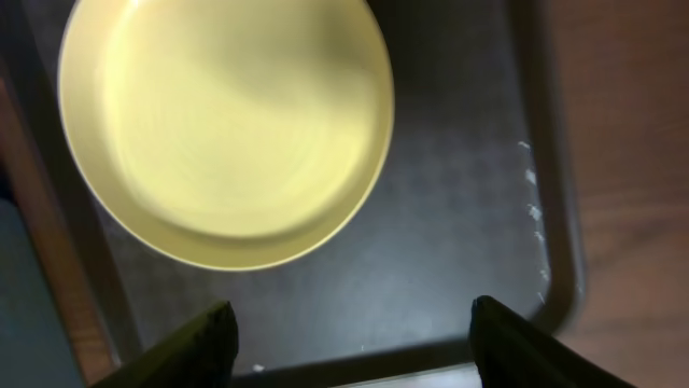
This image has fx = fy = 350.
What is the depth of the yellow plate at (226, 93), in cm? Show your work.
Real span ~ 19.4 cm
Opposite edges: (67, 135), (390, 135)
Span in the image = 390 - 67 = 323 px
Depth = focal length * real span / span in the image = 350 * 19.4 / 323 = 21.0 cm
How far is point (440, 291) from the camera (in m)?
0.220
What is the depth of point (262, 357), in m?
0.237
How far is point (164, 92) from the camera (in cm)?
20.9
